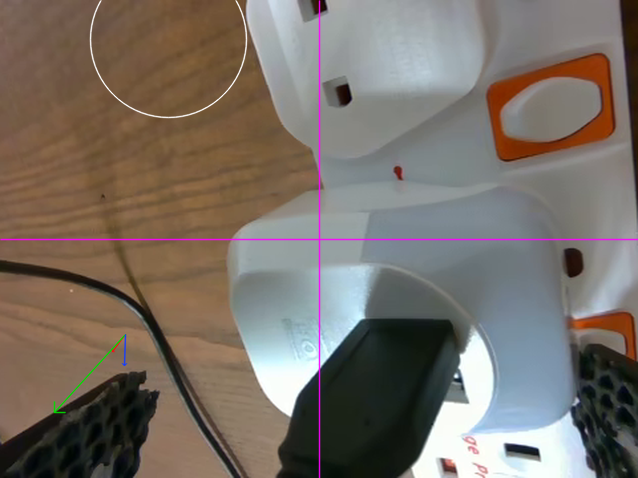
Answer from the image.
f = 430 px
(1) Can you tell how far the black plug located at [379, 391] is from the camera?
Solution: 53 millimetres.
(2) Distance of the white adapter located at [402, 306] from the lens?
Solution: 68 millimetres.
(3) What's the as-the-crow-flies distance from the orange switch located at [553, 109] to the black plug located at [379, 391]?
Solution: 61 millimetres.
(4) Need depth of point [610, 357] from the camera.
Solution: 82 millimetres.
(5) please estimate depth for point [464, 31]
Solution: 74 millimetres.
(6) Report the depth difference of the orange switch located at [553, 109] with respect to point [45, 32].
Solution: -95 millimetres.
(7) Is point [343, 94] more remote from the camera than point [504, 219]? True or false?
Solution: True.
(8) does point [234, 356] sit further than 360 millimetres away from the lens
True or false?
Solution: False.
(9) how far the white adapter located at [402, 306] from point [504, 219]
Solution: 21 millimetres.
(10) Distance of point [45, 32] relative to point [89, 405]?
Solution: 159 millimetres.
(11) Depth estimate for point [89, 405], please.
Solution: 79 millimetres.
